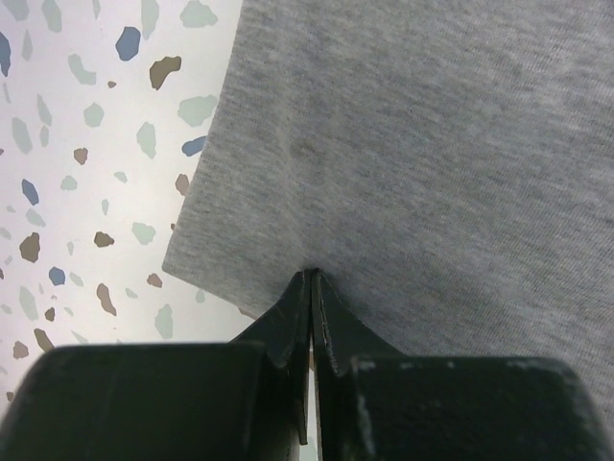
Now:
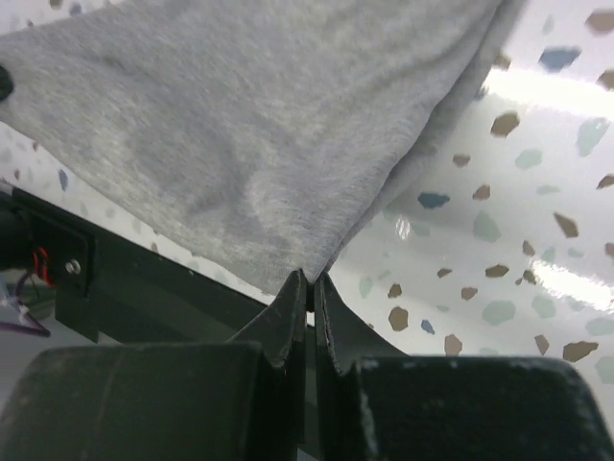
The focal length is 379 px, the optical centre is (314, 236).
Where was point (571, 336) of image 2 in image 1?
out of view
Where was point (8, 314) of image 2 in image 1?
out of view
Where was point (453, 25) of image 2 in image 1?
out of view
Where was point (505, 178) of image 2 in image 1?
out of view
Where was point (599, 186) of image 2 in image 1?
out of view
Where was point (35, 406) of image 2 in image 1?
on the gripper
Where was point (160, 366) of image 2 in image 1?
on the gripper
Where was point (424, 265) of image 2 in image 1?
out of view
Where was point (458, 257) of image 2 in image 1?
out of view
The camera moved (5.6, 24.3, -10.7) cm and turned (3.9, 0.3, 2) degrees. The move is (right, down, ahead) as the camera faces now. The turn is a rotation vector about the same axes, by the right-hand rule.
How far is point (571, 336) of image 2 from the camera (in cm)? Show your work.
Match in image 1: out of view, so can't triangulate
Estimated depth ≈ 23.1 cm
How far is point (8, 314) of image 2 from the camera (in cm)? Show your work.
Match in image 1: out of view, so can't triangulate
Estimated depth ≈ 45.0 cm
